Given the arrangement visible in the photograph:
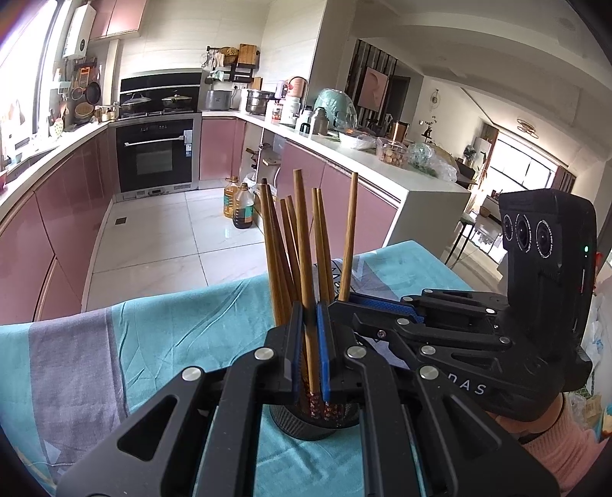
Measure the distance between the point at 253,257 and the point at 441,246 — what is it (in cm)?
114.6

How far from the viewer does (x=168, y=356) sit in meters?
0.227

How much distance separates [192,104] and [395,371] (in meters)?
2.577

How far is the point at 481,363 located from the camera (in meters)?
0.086

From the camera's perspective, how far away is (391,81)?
3.052 meters

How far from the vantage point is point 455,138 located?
4.444 meters

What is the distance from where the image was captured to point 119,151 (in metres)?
1.459

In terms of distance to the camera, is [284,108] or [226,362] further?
[284,108]

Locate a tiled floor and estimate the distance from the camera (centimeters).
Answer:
(160, 237), 147.4 centimeters

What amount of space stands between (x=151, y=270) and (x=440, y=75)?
16.443ft

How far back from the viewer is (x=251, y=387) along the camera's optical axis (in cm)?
6.2

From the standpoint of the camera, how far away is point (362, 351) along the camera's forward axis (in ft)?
0.267

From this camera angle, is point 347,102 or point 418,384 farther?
point 347,102

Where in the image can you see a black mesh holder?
(306,423)

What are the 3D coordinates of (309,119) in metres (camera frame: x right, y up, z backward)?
(0.005, 0.736, -1.213)

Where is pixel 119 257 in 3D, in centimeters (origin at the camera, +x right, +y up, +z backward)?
(-127.3, -6.6, -121.2)

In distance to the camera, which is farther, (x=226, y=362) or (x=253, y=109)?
(x=253, y=109)

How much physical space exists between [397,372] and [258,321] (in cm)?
25.6

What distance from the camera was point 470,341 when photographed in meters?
0.097
